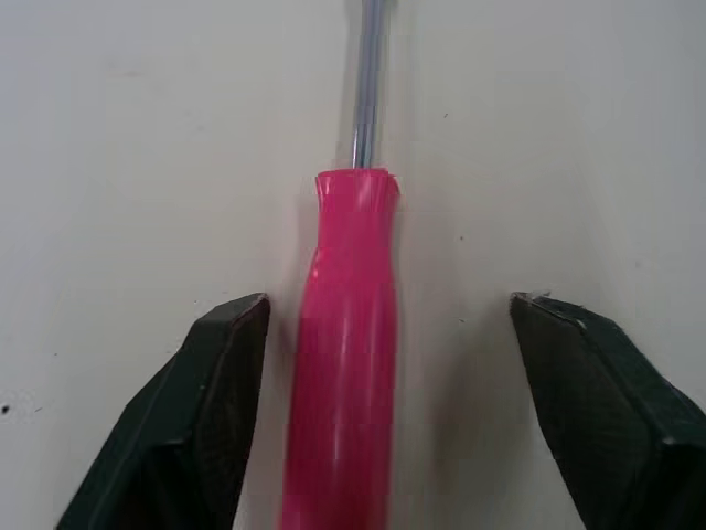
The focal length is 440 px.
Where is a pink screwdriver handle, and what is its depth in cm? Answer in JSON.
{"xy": [337, 466], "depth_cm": 8.5}
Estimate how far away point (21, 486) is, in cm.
9.8
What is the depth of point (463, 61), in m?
0.12
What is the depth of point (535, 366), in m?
0.09
